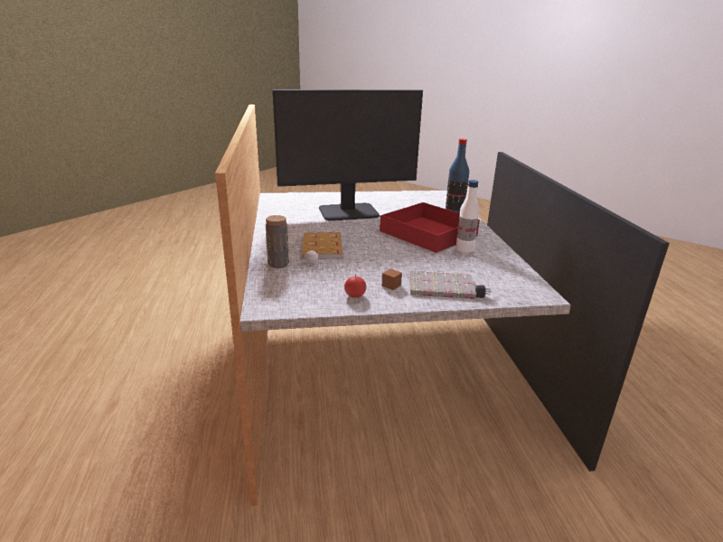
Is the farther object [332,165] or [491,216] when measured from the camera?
[491,216]

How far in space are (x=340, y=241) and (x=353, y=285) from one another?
0.369m

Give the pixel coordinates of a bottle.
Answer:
(468,219)

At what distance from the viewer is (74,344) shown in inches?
85.00

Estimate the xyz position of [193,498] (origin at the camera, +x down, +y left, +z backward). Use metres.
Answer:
(0.686, 0.506, -1.466)

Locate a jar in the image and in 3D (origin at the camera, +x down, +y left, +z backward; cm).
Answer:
(276, 241), at (-8.5, 24.5, -141.0)

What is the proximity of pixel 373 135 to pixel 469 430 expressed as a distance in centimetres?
113.7

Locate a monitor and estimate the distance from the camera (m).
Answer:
(346, 141), 1.798 m

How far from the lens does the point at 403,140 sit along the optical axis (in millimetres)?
1851

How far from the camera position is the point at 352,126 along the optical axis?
5.839ft

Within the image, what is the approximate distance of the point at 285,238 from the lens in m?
1.421

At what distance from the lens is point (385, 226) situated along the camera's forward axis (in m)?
1.720

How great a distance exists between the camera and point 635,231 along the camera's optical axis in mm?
1337

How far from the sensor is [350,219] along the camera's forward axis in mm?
1848

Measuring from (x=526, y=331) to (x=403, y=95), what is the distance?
1056 mm

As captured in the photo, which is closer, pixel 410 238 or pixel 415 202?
pixel 410 238

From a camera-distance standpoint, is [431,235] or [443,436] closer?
[431,235]

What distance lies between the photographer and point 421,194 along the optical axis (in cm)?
217.0

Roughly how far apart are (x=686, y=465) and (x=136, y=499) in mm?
1772

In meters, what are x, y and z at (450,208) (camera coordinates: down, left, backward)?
(-0.241, -0.342, -1.866)
